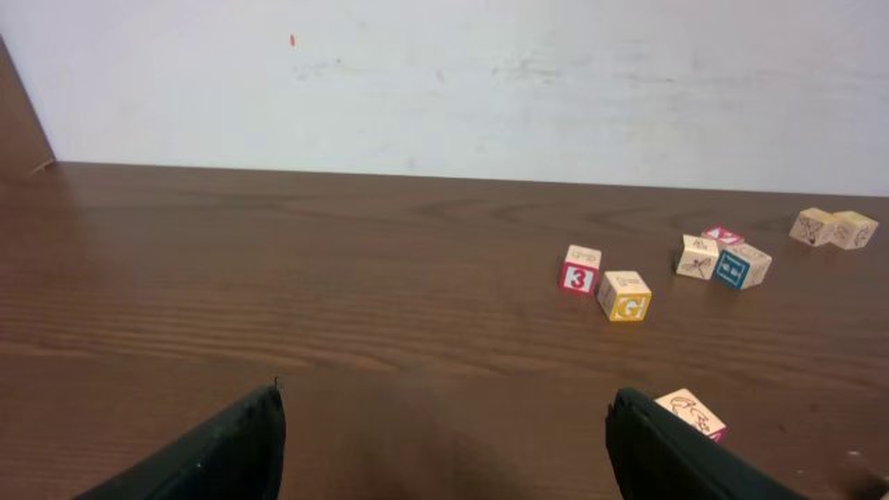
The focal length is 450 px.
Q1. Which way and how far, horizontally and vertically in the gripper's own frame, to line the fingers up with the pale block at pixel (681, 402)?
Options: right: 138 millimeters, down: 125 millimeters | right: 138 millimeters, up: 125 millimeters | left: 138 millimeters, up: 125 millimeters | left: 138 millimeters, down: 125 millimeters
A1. right: 138 millimeters, down: 125 millimeters

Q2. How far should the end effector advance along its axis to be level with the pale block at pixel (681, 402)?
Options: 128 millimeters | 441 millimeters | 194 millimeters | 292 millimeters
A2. 128 millimeters

